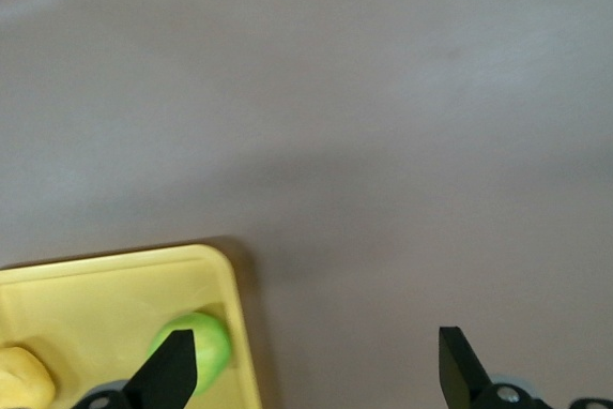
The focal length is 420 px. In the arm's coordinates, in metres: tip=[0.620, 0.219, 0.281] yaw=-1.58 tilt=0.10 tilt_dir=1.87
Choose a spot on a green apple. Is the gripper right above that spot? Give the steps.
Green apple: pixel (212, 348)
Going straight down, the gripper lands at: (358, 202)
Gap right in the picture ≈ -0.146 m
Gap up in the picture ≈ -0.140 m
Picture right, in the arm's axes = (cos(yaw), sin(yaw)) = (cos(-1.58), sin(-1.58)) = (-0.009, -1.000)
Picture up, in the arm's axes = (-sin(yaw), cos(yaw)) = (1.000, -0.009)
Move = gap right * picture right + gap up * picture up = -0.146 * (-0.009, -1.000) + (-0.140) * (1.000, -0.009) = (-0.139, 0.147) m
New position = tip + move = (0.620, 0.219) + (-0.139, 0.147) = (0.481, 0.366) m
Length of the move = sqrt((-0.139)^2 + 0.147^2) = 0.202 m
Lined up (within 0.02 m)? 0.202 >= 0.02, so no
